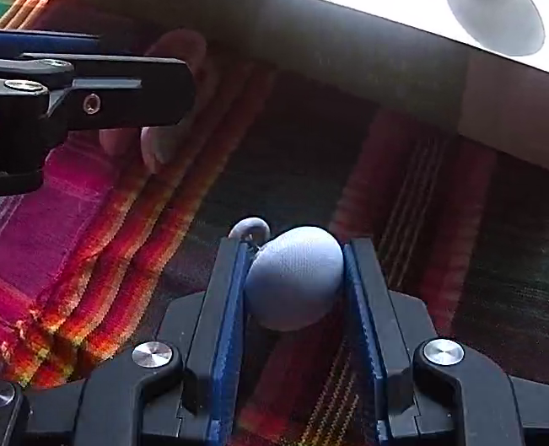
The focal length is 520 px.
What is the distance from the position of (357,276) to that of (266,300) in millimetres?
21

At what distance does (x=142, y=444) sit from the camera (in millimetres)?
68

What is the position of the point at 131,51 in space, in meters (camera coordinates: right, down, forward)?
(-0.057, -0.065, 0.189)

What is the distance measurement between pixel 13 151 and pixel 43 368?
3.15 inches

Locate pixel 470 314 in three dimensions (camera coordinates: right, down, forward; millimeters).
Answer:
(48, 24, 122)

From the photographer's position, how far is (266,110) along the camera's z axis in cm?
16.4

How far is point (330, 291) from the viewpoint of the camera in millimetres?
113

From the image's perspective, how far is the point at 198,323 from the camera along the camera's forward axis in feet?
0.30

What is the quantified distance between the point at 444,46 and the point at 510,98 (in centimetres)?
2.2

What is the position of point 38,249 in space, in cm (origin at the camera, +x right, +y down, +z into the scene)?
(-7.4, 1.1, 15.2)

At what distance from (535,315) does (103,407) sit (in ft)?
0.33

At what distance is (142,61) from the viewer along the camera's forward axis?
12.8 cm

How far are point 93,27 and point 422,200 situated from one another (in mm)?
156

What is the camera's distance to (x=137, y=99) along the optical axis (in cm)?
12.5

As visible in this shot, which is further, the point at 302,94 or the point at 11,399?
the point at 302,94

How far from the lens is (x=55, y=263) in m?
0.15

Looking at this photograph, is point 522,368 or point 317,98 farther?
point 317,98

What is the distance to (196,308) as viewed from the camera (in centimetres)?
9.7

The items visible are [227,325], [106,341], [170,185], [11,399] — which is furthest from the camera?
[170,185]

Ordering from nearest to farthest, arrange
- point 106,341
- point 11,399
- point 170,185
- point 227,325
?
point 11,399
point 227,325
point 106,341
point 170,185

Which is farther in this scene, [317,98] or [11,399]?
[317,98]

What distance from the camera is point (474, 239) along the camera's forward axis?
0.13m

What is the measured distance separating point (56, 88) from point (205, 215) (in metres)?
0.06
